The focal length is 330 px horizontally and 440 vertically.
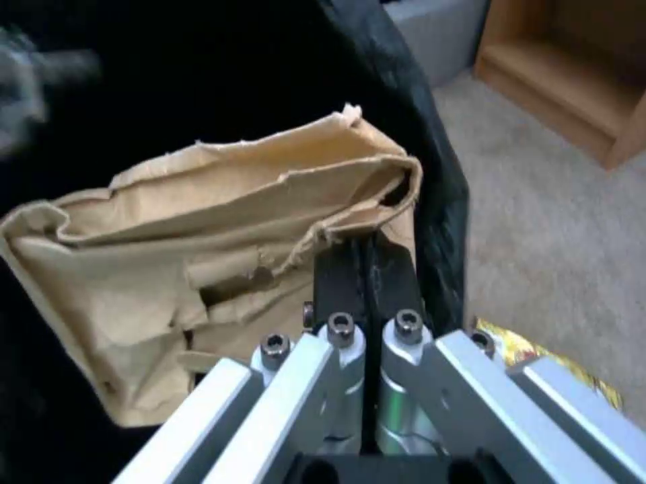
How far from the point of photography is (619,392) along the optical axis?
0.445m

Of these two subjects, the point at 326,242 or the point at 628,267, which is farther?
the point at 628,267

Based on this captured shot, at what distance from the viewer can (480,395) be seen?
0.067 meters

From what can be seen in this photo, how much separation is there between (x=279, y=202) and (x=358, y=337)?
48 millimetres

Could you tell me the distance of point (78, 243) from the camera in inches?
4.89

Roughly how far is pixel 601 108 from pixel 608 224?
0.764 ft

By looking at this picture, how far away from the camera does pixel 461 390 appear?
7.3 centimetres

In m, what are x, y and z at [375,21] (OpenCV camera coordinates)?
(0.025, -0.078, 0.155)

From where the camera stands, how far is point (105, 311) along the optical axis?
0.437ft

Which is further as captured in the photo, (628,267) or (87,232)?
(628,267)

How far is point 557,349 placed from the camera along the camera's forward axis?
1.570 feet

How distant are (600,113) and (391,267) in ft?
2.838

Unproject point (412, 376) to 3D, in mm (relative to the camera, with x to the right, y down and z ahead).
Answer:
(24, 28, 90)

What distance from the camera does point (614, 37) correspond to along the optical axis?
815 mm

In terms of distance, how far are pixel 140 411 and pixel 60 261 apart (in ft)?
0.188

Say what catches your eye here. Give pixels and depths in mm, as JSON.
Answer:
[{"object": "crumpled brown paper bag", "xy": [202, 269], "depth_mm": 128}]

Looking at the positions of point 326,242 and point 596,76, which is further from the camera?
point 596,76

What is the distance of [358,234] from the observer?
119 mm
